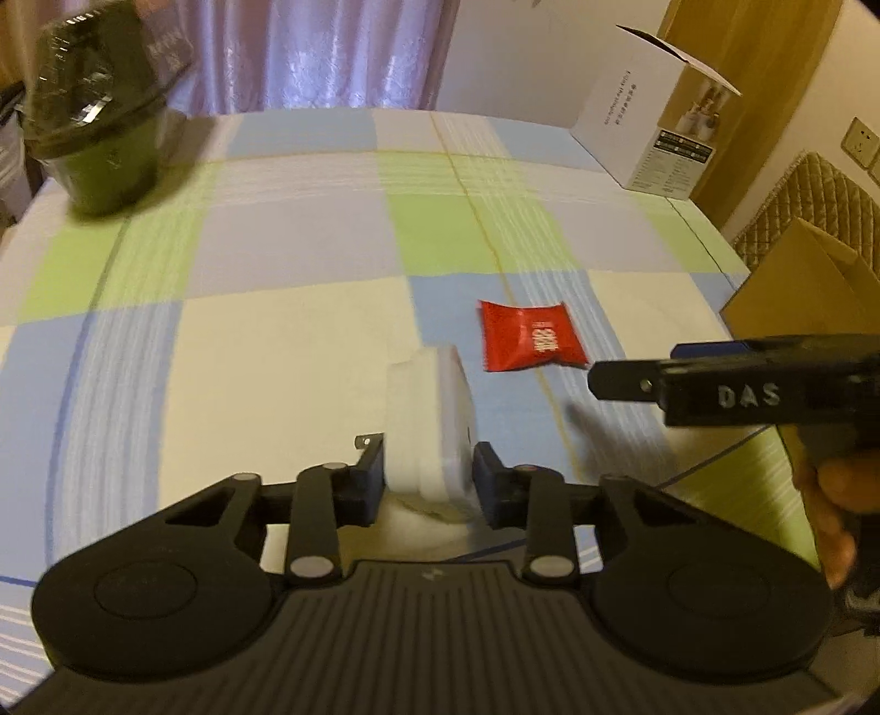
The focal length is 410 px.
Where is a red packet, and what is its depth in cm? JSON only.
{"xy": [517, 336], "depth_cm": 23.9}
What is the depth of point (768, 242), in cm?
65.3
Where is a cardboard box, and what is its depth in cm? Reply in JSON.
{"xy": [652, 117], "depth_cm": 35.4}
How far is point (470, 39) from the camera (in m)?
0.88
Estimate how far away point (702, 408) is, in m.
0.11
